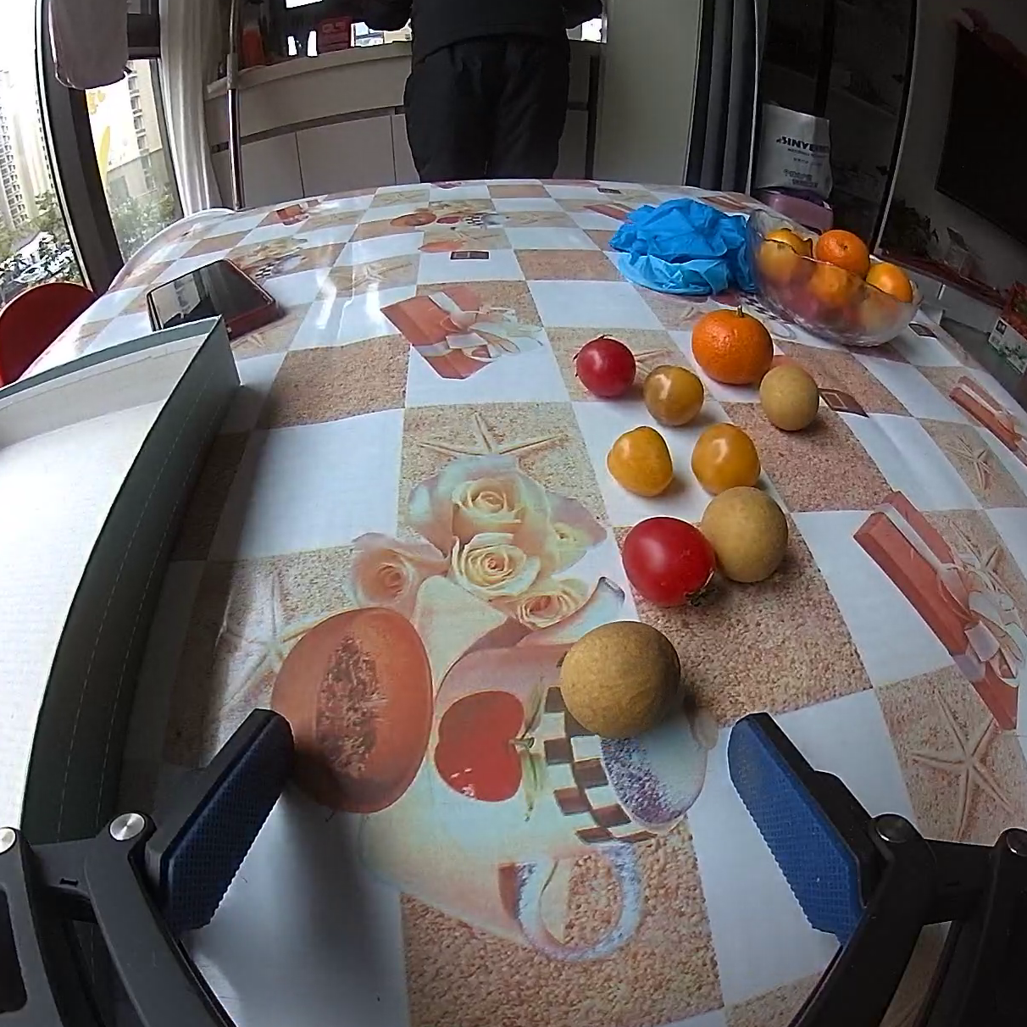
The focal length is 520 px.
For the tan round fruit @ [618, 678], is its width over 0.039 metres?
no

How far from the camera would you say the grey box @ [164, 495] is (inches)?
The camera is 5.7 inches from the grey box @ [164, 495].

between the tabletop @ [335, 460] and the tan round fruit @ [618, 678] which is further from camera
The tabletop, it's more distant.

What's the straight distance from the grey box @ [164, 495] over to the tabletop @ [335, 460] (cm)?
Approximately 6.1 centimetres.

